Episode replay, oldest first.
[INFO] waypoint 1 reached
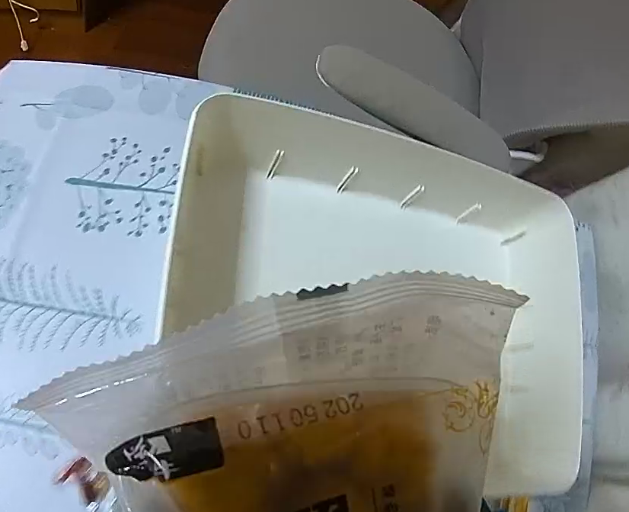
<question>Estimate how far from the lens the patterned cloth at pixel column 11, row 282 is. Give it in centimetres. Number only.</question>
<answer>29.2</answer>
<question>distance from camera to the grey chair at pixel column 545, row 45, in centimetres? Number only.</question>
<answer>57.4</answer>
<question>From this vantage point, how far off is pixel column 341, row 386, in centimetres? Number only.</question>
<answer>8.5</answer>
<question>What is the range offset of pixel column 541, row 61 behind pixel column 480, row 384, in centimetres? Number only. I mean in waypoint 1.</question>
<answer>48.1</answer>
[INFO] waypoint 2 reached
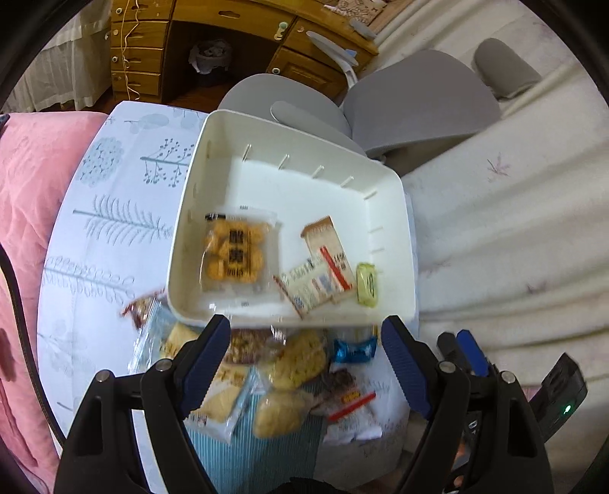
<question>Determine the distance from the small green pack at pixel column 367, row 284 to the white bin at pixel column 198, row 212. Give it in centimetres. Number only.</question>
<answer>26.7</answer>
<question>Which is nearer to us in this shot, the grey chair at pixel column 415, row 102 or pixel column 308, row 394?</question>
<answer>pixel column 308, row 394</answer>
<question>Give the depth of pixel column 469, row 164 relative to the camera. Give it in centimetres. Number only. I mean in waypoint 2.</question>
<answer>36.0</answer>
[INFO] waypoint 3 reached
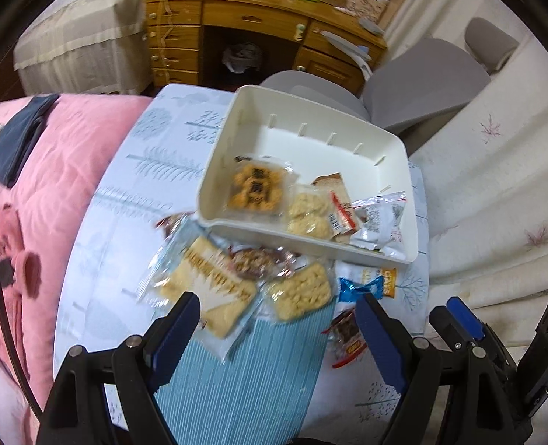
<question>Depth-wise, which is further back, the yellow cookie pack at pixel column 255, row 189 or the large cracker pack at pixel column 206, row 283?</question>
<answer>yellow cookie pack</answer>
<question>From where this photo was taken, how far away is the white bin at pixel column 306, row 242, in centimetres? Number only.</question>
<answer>26.8</answer>
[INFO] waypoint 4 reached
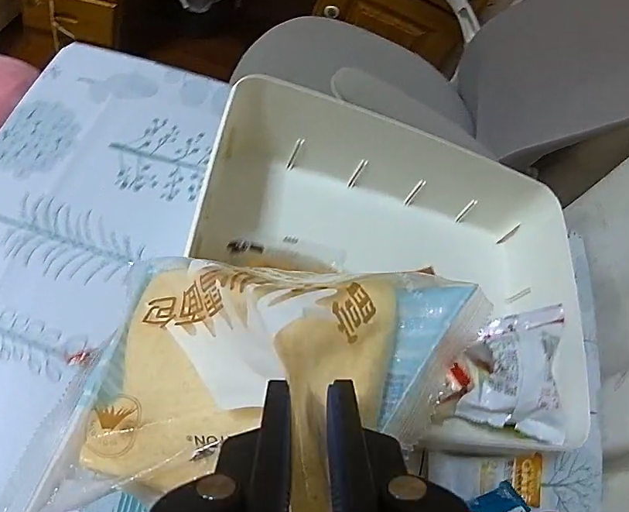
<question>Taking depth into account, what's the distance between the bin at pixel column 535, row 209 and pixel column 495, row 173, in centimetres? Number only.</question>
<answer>6.5</answer>
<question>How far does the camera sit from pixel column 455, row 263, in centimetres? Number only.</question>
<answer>44.8</answer>
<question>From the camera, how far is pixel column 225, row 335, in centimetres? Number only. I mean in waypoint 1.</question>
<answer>8.4</answer>
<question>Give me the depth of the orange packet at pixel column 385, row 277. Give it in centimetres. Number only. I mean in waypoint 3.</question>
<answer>34.1</answer>
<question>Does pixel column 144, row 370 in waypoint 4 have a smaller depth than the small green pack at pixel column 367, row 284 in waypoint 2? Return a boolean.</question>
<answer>True</answer>
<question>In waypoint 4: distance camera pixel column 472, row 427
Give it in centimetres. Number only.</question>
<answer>36.2</answer>
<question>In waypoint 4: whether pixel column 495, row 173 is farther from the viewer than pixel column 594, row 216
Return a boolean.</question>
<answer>False</answer>
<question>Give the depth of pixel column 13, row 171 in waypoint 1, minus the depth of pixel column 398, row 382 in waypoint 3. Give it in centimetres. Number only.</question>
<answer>25.9</answer>
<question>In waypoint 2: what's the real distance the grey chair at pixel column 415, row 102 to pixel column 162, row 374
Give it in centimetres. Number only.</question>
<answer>70.3</answer>
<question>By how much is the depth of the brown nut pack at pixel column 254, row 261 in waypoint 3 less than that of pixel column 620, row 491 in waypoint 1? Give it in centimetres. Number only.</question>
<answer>8.5</answer>
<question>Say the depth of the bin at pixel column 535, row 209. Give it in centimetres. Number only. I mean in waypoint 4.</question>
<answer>43.4</answer>
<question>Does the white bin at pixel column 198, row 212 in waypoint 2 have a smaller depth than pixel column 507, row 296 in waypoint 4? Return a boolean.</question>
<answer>True</answer>
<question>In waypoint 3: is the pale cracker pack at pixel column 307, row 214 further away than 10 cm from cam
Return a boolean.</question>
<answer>True</answer>
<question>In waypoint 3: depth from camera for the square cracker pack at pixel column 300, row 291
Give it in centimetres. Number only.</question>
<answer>29.4</answer>
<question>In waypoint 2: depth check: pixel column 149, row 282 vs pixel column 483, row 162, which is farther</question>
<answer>pixel column 483, row 162</answer>
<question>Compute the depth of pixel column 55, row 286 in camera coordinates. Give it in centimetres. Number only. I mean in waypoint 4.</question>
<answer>31.1</answer>
